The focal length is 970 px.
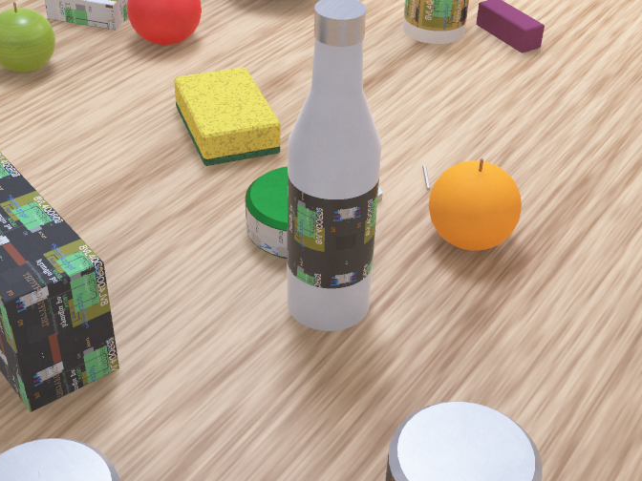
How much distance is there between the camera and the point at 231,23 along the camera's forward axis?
1.054m

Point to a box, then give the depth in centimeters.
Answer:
[15, 275], 58.2 centimeters

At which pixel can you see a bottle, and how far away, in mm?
(332, 178), 605 mm

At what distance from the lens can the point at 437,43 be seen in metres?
1.030

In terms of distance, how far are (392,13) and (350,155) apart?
0.529 m

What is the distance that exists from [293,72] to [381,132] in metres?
0.136

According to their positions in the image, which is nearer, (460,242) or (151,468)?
(151,468)

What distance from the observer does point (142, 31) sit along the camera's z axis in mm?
982

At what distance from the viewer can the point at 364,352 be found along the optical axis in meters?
0.671

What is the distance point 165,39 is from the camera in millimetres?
985

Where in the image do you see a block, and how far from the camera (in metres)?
(510,25), 1.019 metres

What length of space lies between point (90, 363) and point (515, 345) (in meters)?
0.289

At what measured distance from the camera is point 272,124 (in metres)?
0.840

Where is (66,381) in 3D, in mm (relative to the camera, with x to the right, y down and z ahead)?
(-163, 90, 627)

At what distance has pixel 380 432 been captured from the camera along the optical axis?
61.6 cm

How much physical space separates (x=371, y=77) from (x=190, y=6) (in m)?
0.194

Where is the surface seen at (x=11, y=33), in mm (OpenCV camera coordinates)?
(-288, -193, 917)

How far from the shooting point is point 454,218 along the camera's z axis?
72.4cm

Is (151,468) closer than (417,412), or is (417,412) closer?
(417,412)

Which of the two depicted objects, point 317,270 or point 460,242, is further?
point 460,242
